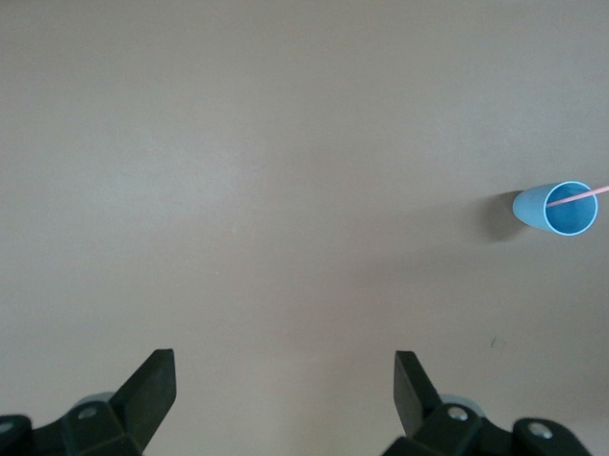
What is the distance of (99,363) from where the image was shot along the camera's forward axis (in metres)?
0.654

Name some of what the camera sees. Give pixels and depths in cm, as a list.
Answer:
- chopstick [581,195]: 53.2 cm
- cup [557,208]: 60.3 cm

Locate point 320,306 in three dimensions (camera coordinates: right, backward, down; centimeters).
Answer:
(2.8, -64.4, 13.6)

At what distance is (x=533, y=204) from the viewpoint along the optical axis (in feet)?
1.848

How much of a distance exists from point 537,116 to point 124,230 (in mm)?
716

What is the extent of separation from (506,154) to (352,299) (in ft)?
1.168

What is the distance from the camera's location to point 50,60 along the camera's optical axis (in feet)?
1.974

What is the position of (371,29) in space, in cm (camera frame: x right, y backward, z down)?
(10.8, -59.8, -31.9)

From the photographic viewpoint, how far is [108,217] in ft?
2.058

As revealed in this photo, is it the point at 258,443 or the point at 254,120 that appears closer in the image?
the point at 254,120

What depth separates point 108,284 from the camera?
0.639m

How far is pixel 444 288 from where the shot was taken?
0.641 meters

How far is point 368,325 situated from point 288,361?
0.510ft

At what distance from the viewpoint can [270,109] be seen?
0.610m

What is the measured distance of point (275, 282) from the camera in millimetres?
639

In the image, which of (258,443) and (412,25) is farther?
(258,443)

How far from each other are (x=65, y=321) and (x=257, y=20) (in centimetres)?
60.2
